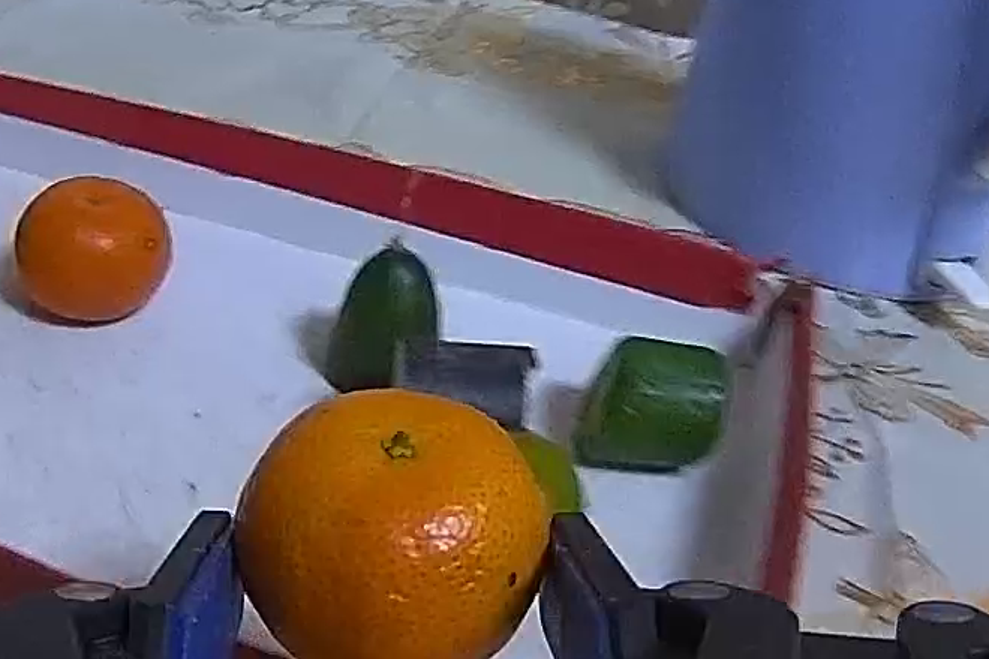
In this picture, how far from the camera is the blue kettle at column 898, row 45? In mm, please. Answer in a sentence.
In this image, the depth of the blue kettle at column 898, row 45 is roughly 360 millimetres.
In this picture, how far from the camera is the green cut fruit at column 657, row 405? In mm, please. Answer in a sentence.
In this image, the depth of the green cut fruit at column 657, row 405 is roughly 273 millimetres.
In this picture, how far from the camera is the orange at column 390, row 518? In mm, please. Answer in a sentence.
In this image, the depth of the orange at column 390, row 518 is roughly 125 millimetres.
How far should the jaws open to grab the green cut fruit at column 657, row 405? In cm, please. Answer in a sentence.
A gripper closing on the green cut fruit at column 657, row 405 needs an opening of about 3.6 centimetres.
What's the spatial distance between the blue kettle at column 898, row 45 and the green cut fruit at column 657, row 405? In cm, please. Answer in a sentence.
The distance of the blue kettle at column 898, row 45 from the green cut fruit at column 657, row 405 is about 18.1 centimetres.
